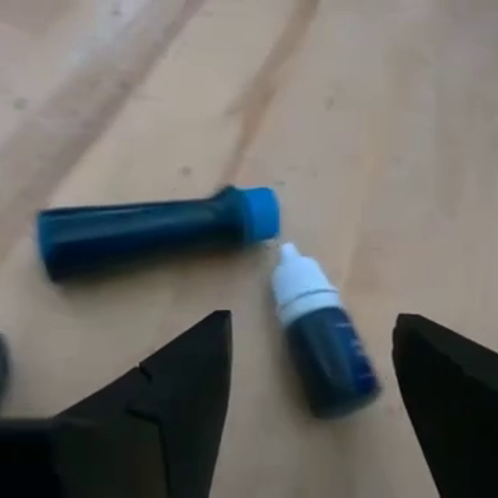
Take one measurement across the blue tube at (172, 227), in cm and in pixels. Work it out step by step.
Physical size ≈ 6.7 cm
Edge pixels: (39, 247), (278, 213)
Apparent size = √((278 - 39)² + (247 - 213)²) = 241 px
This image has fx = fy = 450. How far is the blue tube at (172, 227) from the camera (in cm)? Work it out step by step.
Distance from the camera = focal length × physical size / apparent size = 450 × 6.7 / 241 = 12.5 cm
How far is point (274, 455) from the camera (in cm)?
11.4
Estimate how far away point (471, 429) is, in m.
0.07
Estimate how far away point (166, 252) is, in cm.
13.2
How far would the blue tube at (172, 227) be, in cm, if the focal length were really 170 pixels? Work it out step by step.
Distance from the camera = focal length × physical size / apparent size = 170 × 6.7 / 241 = 4.7 cm
